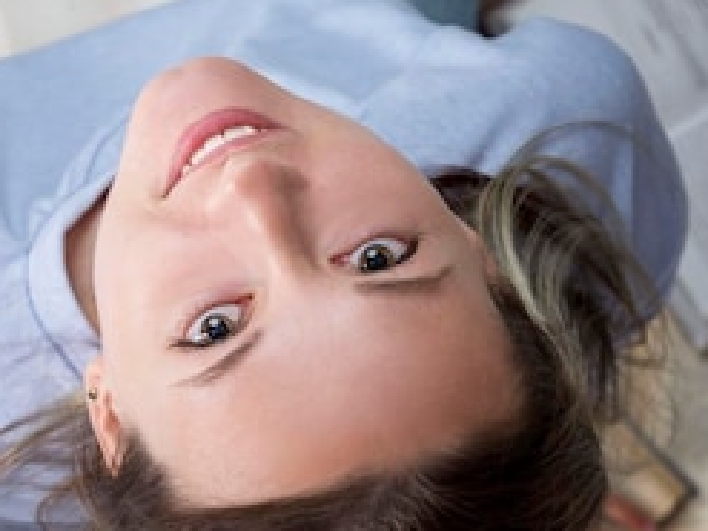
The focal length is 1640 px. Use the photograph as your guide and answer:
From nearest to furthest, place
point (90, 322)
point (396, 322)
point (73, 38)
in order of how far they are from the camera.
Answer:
point (396, 322) → point (90, 322) → point (73, 38)

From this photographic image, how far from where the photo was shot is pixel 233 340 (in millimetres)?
657

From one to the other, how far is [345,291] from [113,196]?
0.12 m

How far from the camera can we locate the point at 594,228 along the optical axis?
0.88 meters

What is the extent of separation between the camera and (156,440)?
0.68m

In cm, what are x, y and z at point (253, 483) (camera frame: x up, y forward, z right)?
(-9, 66, -4)

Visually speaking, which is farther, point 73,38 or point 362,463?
point 73,38

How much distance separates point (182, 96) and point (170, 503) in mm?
176

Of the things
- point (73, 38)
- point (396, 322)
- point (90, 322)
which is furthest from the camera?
point (73, 38)

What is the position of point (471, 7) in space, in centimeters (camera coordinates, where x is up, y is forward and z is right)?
(19, 122, 9)

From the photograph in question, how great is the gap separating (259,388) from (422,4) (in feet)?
1.89

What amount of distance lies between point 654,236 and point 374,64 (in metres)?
0.20

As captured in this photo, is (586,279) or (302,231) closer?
(302,231)

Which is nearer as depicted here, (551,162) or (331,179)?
(331,179)

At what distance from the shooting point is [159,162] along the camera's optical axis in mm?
697

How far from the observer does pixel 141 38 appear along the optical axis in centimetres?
103

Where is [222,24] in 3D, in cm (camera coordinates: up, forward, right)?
(15, 101, -8)

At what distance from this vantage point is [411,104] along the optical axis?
920 mm

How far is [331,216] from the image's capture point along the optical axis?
2.22 feet

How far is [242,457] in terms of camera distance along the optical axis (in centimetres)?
66

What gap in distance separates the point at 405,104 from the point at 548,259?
0.16 metres

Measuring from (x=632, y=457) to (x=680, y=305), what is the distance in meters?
0.14

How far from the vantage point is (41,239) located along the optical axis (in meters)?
0.86
